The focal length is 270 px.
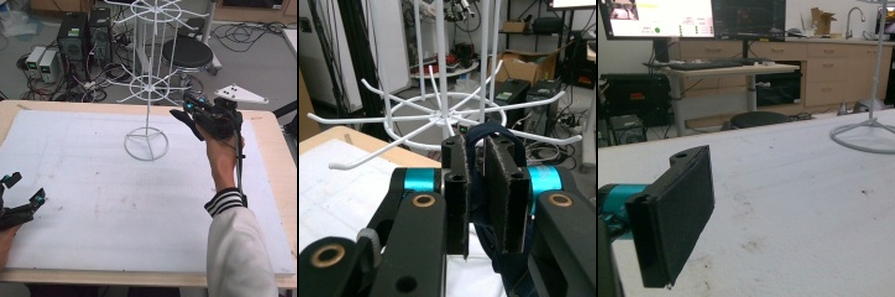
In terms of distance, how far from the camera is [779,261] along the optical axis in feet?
0.600

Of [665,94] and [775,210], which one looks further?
[665,94]

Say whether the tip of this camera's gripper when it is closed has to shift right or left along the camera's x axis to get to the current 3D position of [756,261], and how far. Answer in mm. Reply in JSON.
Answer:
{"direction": "left", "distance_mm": 21}

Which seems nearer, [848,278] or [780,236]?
[848,278]

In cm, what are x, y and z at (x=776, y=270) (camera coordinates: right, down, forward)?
(2.0, 8.1, 17.6)

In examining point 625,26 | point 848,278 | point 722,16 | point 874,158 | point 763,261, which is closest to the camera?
point 848,278

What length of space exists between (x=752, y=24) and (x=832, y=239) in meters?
1.958

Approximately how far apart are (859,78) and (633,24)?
2081mm

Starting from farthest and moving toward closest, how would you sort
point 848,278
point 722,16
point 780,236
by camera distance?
point 722,16, point 780,236, point 848,278

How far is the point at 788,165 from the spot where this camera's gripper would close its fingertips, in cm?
23.5

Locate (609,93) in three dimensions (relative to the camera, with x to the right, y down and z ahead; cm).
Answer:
(-105.0, -43.0, 229.1)

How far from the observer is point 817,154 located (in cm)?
38.1

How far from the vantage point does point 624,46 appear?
2.688 m

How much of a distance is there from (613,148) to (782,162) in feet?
0.791

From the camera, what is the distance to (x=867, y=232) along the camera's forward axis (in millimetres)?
206

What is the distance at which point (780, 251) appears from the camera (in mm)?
192

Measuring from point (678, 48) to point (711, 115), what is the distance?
0.475 metres

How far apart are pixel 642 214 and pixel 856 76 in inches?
113.73

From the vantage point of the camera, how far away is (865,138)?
45.0 centimetres

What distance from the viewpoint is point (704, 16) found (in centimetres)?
170.1

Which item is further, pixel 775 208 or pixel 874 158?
pixel 874 158

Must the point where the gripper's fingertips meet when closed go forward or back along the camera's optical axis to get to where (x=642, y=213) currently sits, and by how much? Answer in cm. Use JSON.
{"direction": "back", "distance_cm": 4.6}

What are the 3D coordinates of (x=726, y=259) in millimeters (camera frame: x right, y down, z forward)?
(-13, 76, 190)

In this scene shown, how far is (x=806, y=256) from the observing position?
0.610 ft

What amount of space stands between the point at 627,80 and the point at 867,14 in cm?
256.4

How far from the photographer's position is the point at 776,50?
85.08 inches

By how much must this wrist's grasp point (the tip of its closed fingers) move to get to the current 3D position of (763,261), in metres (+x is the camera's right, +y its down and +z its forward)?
(-0.017, 0.070, 0.074)
